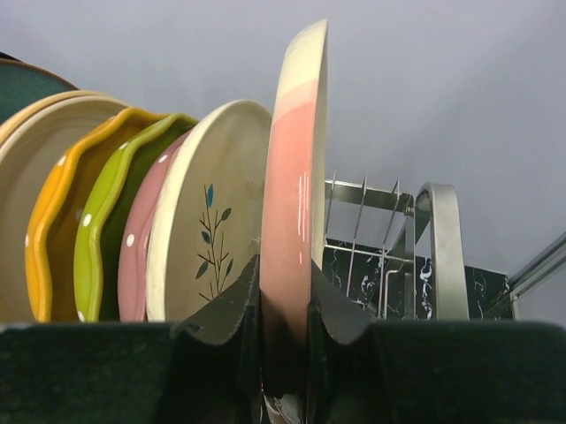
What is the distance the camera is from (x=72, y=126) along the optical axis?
22.3 cm

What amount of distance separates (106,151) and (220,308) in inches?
6.41

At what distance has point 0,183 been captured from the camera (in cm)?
18.3

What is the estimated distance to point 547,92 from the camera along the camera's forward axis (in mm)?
393

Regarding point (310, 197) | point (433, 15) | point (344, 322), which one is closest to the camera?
point (344, 322)

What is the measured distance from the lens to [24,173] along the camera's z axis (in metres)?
0.195

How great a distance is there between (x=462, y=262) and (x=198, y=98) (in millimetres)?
433

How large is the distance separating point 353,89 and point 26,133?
0.367 metres

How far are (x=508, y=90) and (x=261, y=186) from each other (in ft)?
1.103

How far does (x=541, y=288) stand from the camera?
0.614 meters

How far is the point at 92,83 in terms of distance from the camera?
1.793ft

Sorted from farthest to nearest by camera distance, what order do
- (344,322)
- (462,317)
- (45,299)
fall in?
(462,317) → (45,299) → (344,322)

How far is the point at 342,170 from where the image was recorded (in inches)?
22.40

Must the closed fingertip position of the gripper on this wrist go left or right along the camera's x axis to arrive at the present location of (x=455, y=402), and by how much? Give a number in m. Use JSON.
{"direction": "right", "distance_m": 0.016}

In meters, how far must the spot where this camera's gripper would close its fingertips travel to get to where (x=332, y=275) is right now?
0.557

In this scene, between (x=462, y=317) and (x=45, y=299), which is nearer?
(x=45, y=299)

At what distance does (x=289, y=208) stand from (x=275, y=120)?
29mm

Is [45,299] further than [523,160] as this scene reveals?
No

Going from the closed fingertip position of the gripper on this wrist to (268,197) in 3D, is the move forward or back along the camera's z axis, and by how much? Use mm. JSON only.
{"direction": "back", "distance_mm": 46}

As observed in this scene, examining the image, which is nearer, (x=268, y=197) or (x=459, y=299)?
(x=268, y=197)

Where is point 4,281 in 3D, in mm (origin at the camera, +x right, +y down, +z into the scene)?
(-156, 36, 190)

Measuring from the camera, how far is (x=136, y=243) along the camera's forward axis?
0.169 metres

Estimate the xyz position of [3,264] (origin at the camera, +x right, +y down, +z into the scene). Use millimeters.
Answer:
(-156, 27, 188)

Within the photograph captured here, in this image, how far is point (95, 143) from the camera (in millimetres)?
199

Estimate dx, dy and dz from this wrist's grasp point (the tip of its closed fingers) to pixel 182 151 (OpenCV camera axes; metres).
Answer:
(-0.049, -0.051, 0.021)

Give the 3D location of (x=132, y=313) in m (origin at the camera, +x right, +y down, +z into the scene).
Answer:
(-0.077, 0.049, 0.173)

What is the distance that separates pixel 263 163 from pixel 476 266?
0.609 m
